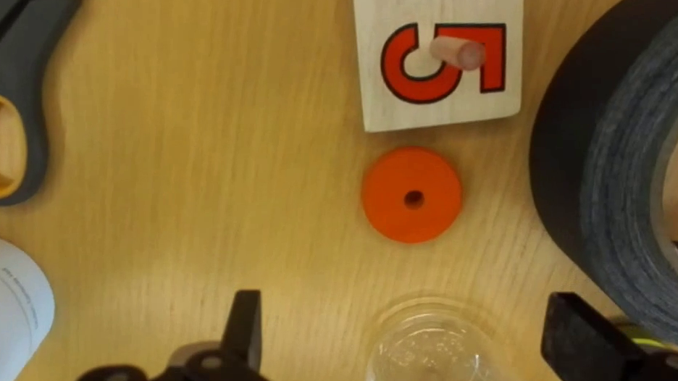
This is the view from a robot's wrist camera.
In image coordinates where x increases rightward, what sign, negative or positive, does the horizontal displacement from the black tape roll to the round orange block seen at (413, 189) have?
negative
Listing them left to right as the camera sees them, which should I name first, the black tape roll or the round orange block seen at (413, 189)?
the round orange block
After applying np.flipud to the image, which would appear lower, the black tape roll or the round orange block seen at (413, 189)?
the black tape roll
